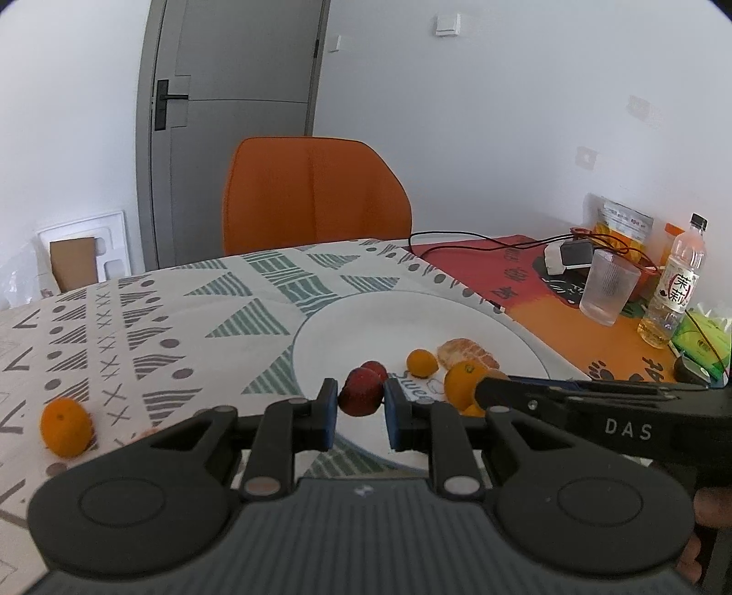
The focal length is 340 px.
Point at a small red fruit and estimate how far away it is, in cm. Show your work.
Location: (362, 393)
Edge pixels: (352, 416), (372, 371)
Size in pixels = √((372 − 352)² + (416 − 371)²) = 49 px
True size ≈ 2.1 cm
Distance = focal length × true size ÷ size in pixels = 340 × 2.1 ÷ 49 = 14.6 cm
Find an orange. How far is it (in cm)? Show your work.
Location: (423, 364)
Edge pixels: (410, 352), (432, 374)
Size in pixels = √((432 − 410)² + (374 − 352)²) = 31 px
True size ≈ 2.6 cm
Distance = focal length × true size ÷ size in pixels = 340 × 2.6 ÷ 31 = 28.5 cm
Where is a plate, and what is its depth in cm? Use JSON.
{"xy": [379, 325], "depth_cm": 31.4}
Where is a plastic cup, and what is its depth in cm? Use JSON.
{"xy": [613, 278], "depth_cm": 40.7}
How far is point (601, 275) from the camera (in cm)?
42.5
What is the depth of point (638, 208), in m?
0.562
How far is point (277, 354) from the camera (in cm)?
28.5
